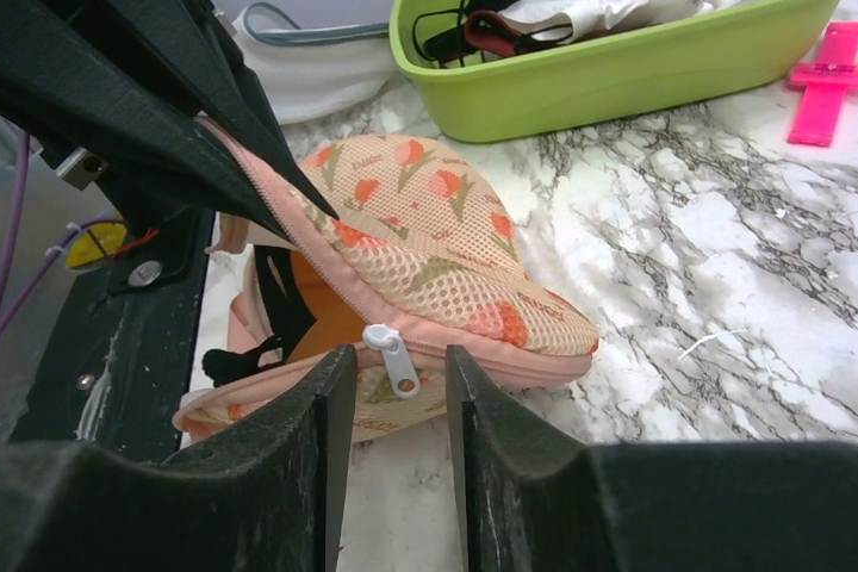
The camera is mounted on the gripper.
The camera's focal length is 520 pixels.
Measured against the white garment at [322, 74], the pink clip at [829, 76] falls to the right in the image.
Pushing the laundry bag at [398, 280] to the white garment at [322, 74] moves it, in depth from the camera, farther
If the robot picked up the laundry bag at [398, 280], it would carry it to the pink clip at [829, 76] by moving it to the right in the frame.
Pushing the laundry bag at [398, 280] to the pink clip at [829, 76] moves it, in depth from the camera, farther
